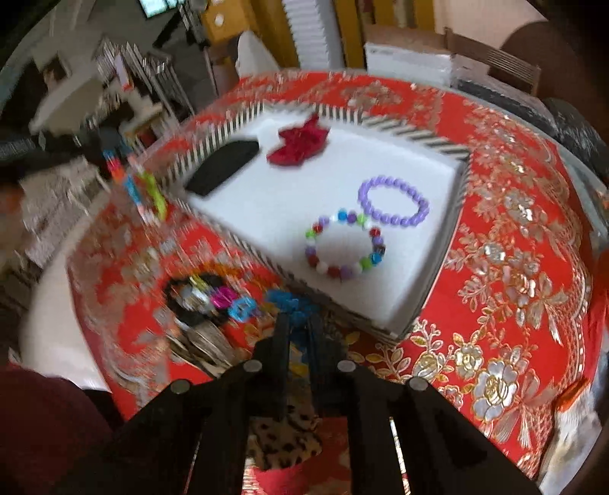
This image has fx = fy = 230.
the depth at the point at (x=323, y=208)? Report lengths in centimetres. No need to be exact. 22
Camera-to-point at (x=328, y=407) range? Report lengths in centimetres. No need to be exact. 7
Let me know the depth of the point at (x=185, y=251). Report lengths in centimetres. No need to be exact. 24
